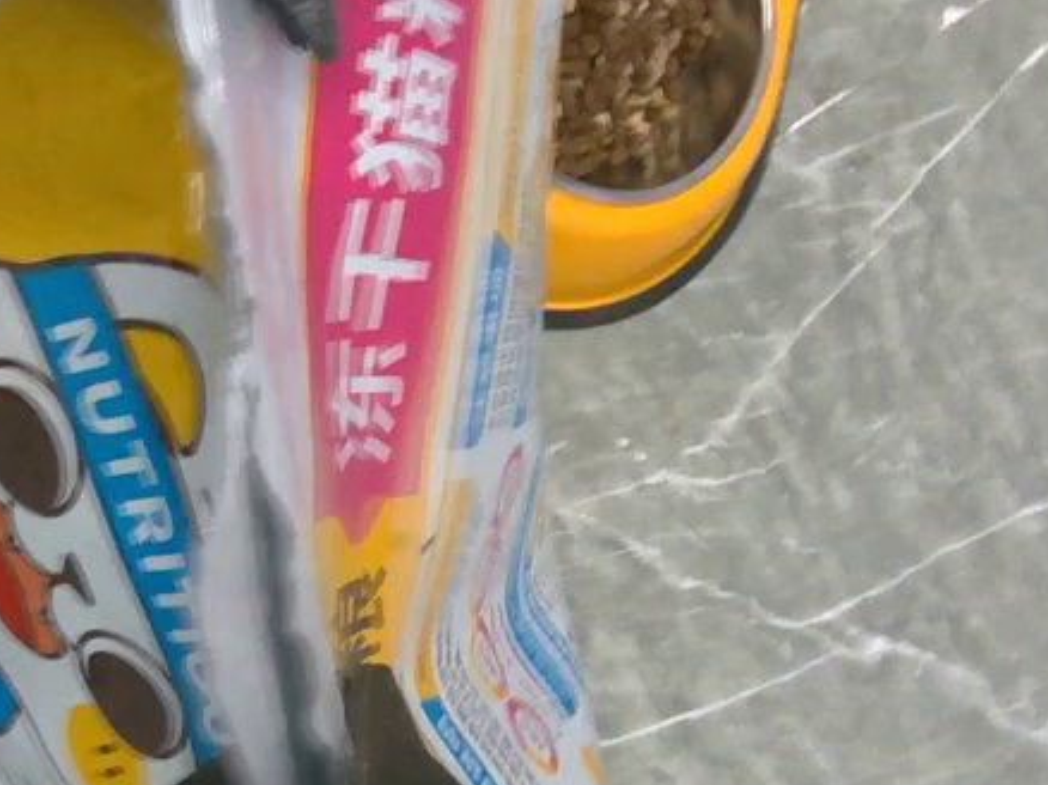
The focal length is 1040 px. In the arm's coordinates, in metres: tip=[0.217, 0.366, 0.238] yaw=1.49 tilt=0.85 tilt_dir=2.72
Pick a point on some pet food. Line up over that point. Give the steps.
Pet food: pixel (644, 65)
Spot straight below the gripper: (140, 551)
Offset right in the image: about 0.185 m
Offset up in the image: about 0.179 m
Image right, in the arm's axes = (cos(yaw), sin(yaw)) = (cos(1.49), sin(1.49)) = (0.081, 0.997)
Image up, in the arm's axes = (-sin(yaw), cos(yaw)) = (-0.997, 0.081)
Move = offset right * image right + offset up * image up = 0.185 * (0.081, 0.997) + 0.179 * (-0.997, 0.081) = (-0.163, 0.199) m
New position = tip + move = (0.217, 0.366) + (-0.163, 0.199) = (0.054, 0.565) m
Distance to move = sqrt((-0.163)^2 + 0.199^2) = 0.257 m
Lined up before the move (within 0.02 m)? 0.257 >= 0.02, so no
